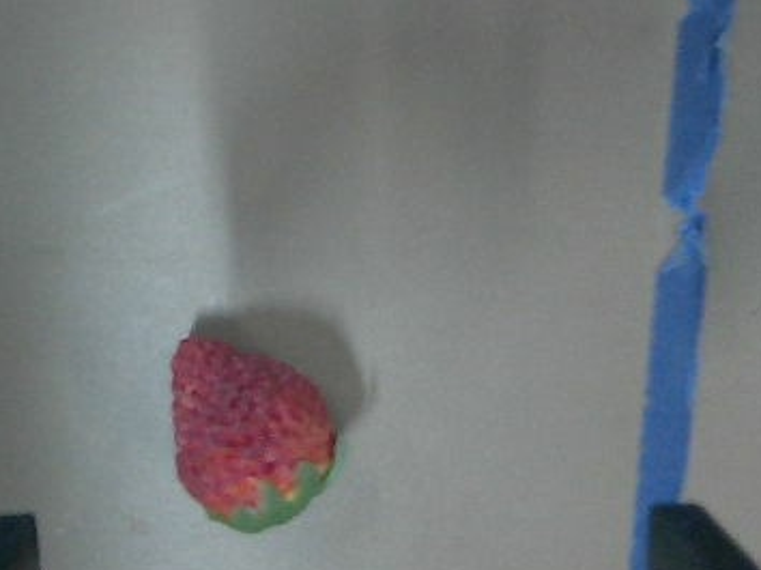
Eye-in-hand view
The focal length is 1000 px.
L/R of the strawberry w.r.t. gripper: Left.
